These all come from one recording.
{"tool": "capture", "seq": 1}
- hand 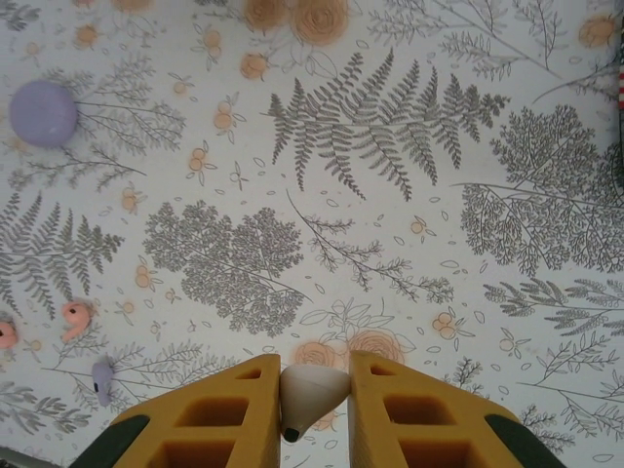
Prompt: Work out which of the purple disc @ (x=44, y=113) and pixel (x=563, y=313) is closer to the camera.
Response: pixel (x=563, y=313)

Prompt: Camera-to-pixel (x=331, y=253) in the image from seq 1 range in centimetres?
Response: 26.5

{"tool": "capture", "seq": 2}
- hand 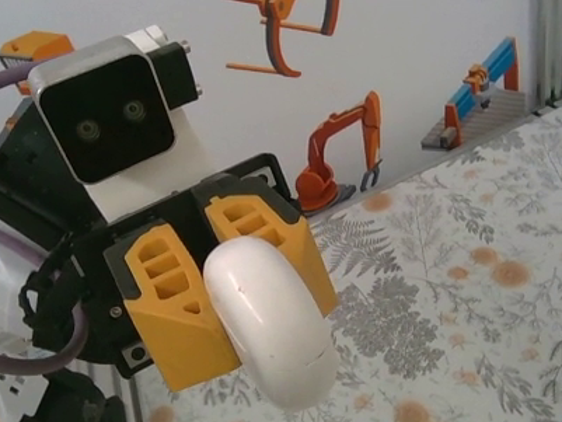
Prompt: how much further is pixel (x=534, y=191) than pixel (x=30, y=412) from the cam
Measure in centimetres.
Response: 25.8

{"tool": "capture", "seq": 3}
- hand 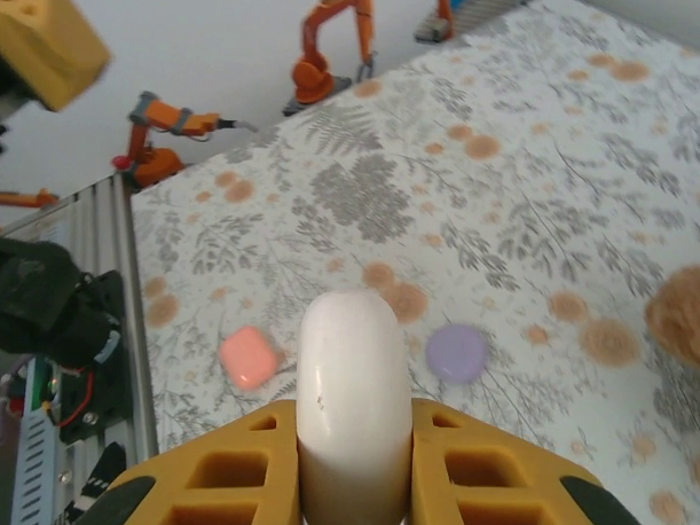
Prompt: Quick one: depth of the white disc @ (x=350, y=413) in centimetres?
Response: 7.2

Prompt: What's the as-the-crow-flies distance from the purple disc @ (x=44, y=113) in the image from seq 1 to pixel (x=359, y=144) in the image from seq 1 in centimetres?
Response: 23.1

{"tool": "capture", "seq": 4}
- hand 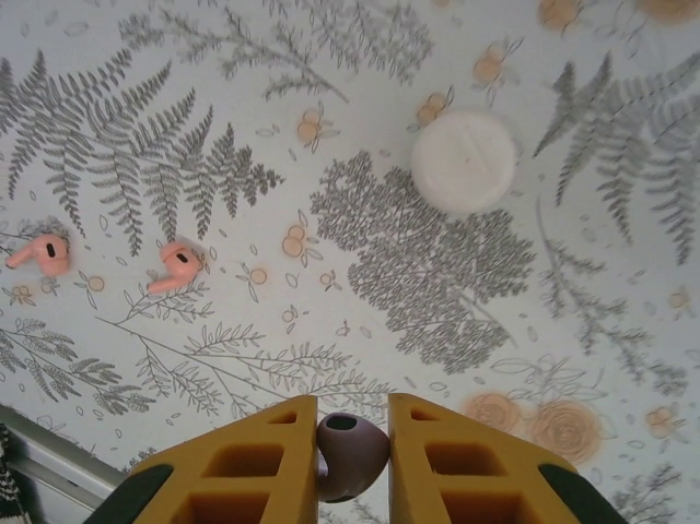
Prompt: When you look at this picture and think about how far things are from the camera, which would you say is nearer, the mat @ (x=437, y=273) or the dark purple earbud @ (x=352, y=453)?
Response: dark purple earbud

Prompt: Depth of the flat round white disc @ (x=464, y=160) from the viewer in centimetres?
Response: 20.1

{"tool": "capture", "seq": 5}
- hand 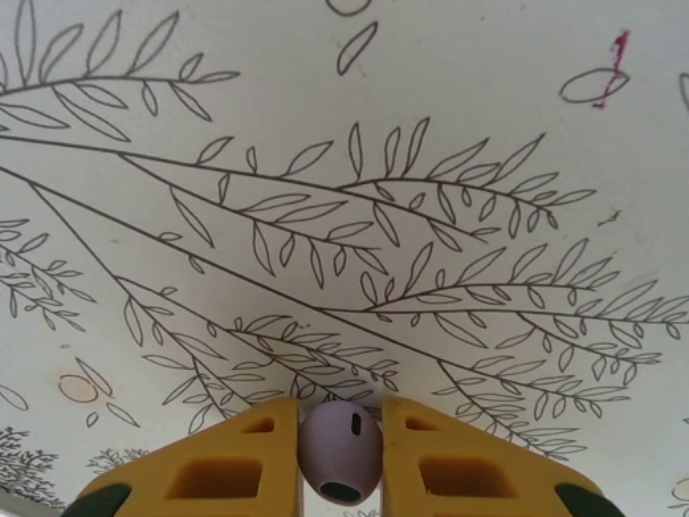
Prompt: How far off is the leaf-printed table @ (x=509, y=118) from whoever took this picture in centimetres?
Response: 6.3

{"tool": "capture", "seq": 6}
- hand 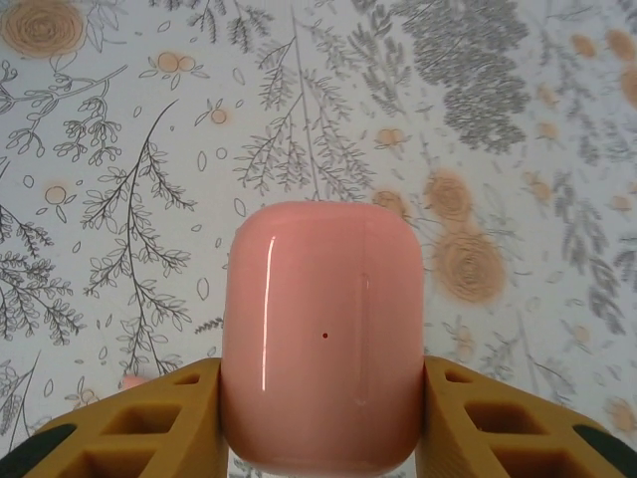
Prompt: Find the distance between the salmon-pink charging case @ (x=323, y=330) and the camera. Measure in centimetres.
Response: 8.0

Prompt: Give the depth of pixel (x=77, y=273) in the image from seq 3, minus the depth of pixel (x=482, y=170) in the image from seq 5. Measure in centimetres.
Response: 35.4

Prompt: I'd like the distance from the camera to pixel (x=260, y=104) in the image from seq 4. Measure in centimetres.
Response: 22.0

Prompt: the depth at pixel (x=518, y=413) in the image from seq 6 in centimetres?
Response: 6.9

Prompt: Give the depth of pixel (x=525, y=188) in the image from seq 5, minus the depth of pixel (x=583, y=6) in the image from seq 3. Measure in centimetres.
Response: -56.6

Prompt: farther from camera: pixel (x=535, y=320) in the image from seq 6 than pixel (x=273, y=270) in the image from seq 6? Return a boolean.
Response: True

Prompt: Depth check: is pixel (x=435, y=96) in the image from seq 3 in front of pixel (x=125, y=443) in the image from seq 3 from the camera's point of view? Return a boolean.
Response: False

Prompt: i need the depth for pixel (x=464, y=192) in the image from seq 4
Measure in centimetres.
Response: 20.3

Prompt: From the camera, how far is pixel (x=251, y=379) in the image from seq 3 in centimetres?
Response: 40.3

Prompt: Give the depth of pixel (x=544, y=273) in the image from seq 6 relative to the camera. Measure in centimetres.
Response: 23.4

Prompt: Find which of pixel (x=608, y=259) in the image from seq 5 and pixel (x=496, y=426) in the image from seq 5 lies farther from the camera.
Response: pixel (x=496, y=426) in the image from seq 5

